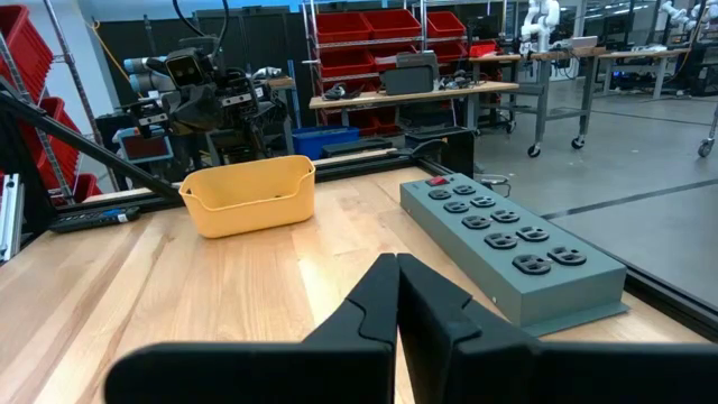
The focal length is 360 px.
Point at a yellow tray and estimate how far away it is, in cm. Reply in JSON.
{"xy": [230, 195], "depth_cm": 62.2}
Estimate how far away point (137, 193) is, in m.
0.729
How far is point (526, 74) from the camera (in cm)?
364.5
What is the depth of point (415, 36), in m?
3.457
